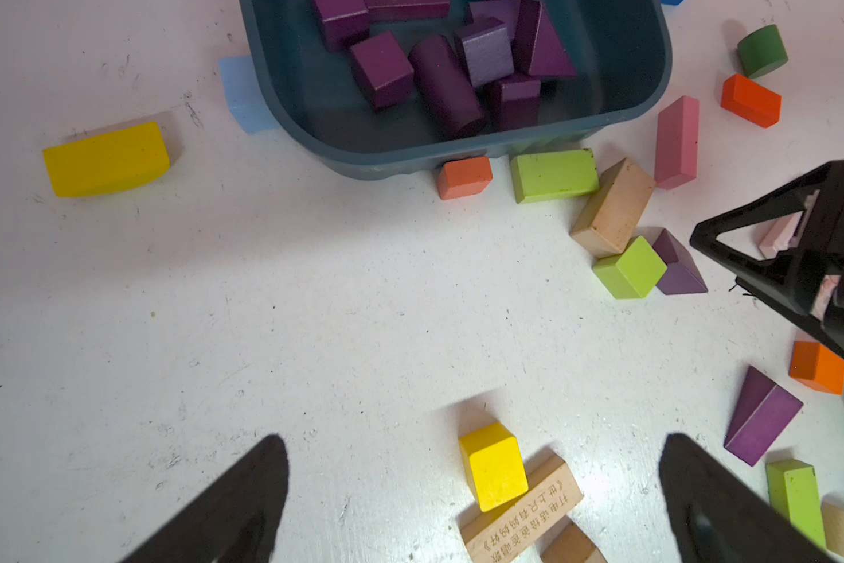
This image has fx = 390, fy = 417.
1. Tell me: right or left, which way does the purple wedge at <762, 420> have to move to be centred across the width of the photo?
left
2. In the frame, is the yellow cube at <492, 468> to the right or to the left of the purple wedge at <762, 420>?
left
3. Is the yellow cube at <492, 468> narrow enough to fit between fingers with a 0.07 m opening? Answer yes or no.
yes
